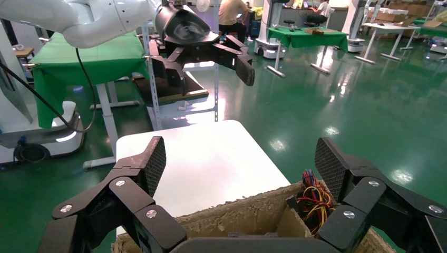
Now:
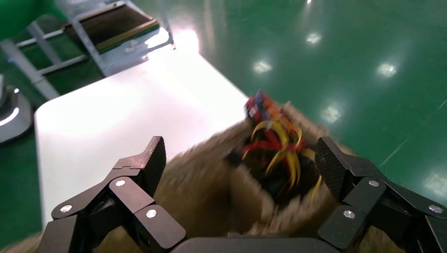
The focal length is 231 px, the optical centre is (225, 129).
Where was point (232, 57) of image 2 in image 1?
[259, 132]
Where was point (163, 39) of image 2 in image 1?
[208, 106]
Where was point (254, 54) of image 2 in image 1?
[277, 132]
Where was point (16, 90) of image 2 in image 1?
[79, 116]
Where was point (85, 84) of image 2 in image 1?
[131, 124]
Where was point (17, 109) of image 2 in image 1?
[75, 132]
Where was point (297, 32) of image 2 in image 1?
[319, 124]
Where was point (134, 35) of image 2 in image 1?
[187, 97]
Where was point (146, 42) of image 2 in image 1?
[194, 105]
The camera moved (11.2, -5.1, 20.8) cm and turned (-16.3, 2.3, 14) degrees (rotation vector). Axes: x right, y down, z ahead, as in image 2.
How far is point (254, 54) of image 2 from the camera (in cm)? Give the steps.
Match in image 1: (277, 132)
Lens distortion: small
Corrected for the turn = (277, 132) rotated by (16.3, -2.3, -14) degrees = (260, 53)
Shift in x = 260 - 254 = 6 px, too small to triangulate
Depth ≈ 210.2 cm
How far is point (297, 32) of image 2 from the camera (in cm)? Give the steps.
Match in image 1: (319, 124)
Lens distortion: small
Corrected for the turn = (319, 124) rotated by (16.3, -2.3, -14) degrees = (301, 34)
Shift in x = 301 - 297 = 4 px, too small to triangulate
Depth ≈ 225.2 cm
